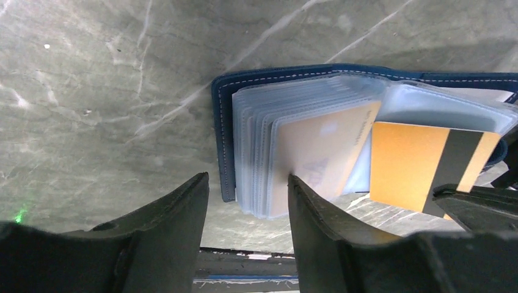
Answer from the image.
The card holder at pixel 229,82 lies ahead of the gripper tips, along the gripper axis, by 0.7 in.
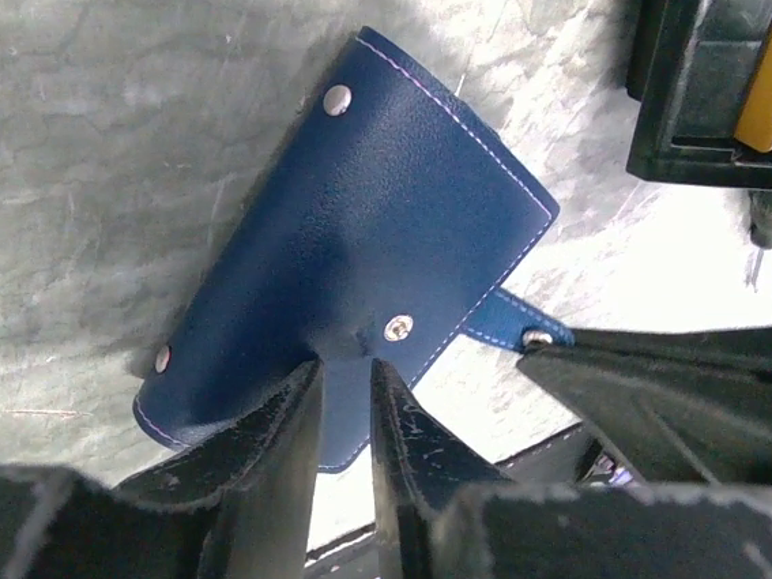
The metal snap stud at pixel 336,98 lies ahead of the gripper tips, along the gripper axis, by 1.2 in.
